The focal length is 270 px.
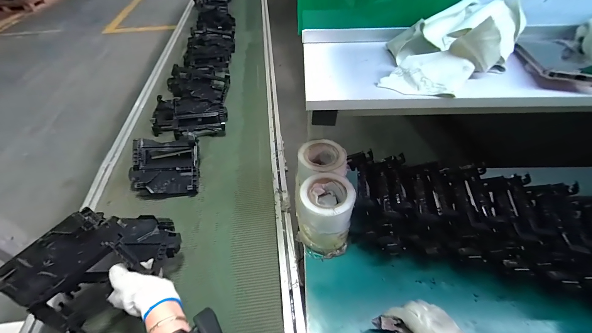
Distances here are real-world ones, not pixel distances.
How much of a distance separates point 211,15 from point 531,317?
5.770 ft

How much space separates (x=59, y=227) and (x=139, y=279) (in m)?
0.151

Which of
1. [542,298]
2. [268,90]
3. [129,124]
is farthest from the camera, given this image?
[268,90]

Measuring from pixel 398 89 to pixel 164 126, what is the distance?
33.22 inches

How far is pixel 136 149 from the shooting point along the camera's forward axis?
0.739 m

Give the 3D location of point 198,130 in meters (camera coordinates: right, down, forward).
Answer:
(-0.331, -0.121, 0.902)

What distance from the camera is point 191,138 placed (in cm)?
75.6

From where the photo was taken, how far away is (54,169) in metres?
1.865

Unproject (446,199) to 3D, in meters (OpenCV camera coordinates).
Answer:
(0.338, 0.074, 0.597)

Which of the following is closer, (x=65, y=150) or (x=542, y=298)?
(x=542, y=298)

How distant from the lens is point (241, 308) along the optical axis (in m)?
0.573

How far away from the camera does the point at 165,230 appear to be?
0.587 metres

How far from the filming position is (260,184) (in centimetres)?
79.7

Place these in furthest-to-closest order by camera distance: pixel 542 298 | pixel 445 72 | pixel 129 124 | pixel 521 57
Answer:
pixel 129 124 > pixel 542 298 > pixel 521 57 > pixel 445 72

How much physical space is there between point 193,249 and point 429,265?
21.84 inches

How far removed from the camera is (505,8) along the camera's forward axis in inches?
16.60

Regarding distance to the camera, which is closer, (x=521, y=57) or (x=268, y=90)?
(x=521, y=57)

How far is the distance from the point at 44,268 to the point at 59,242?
1.81 inches

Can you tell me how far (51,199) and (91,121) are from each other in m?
0.931

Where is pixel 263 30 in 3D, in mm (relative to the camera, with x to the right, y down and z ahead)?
(-189, -788, 1541)

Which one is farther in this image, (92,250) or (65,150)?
(65,150)

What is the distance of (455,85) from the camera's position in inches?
15.62

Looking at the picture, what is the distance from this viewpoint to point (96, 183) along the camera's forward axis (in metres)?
0.799
